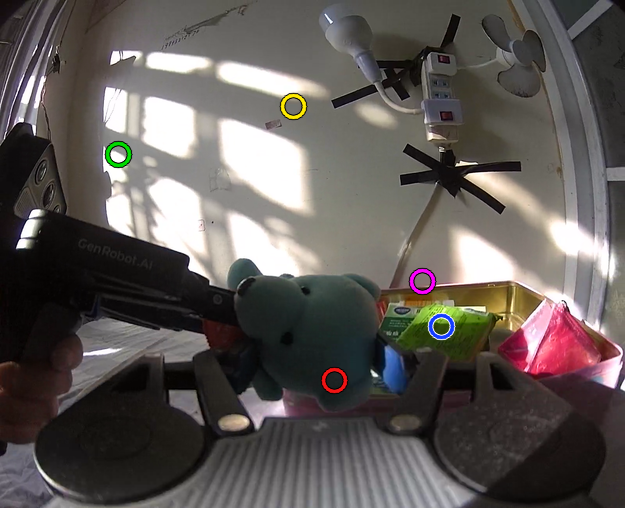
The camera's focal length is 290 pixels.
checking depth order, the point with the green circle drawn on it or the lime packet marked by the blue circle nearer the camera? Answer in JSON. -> {"estimate": "lime packet marked by the blue circle"}
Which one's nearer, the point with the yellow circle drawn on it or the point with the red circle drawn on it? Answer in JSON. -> {"estimate": "point with the red circle drawn on it"}
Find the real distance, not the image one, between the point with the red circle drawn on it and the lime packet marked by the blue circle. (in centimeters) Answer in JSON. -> {"estimate_cm": 17.9}
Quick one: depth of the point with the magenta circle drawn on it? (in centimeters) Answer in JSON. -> {"estimate_cm": 50.6}
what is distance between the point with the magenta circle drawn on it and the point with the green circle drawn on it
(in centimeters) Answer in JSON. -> {"estimate_cm": 80.6}
